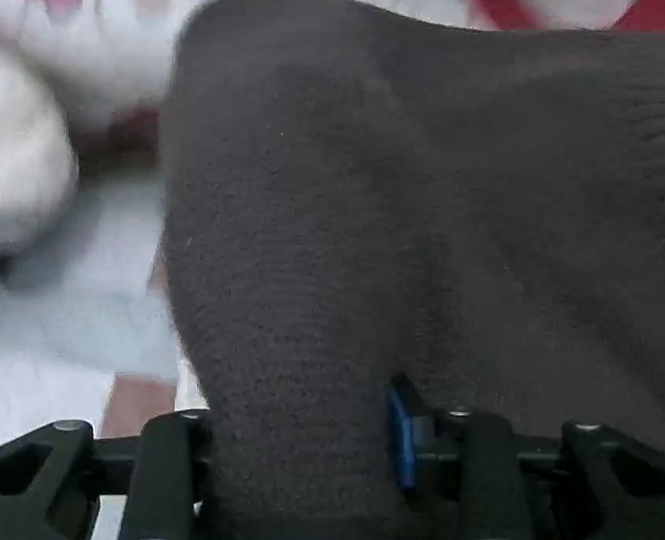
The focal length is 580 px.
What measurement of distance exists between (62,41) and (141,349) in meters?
0.204

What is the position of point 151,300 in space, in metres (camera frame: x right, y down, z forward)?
(-0.124, 0.021, 0.386)

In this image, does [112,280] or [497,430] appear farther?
[112,280]

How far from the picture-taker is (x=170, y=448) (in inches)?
3.54

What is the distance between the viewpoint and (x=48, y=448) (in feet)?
0.281

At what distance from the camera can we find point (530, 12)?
316mm

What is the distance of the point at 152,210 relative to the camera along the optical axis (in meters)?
0.431

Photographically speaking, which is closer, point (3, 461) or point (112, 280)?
point (3, 461)

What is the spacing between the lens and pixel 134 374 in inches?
13.98

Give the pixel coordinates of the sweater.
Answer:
[472,205]

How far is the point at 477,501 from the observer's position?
75 mm

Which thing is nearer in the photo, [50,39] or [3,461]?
[3,461]

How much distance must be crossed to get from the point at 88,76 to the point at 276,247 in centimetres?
28.2

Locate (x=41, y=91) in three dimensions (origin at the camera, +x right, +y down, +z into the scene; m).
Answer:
(-0.186, -0.114, 0.328)

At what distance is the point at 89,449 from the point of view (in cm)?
9.2

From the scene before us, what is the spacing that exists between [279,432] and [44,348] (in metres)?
0.338

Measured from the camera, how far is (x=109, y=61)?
32.6cm

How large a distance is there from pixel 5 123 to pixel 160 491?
30.9cm
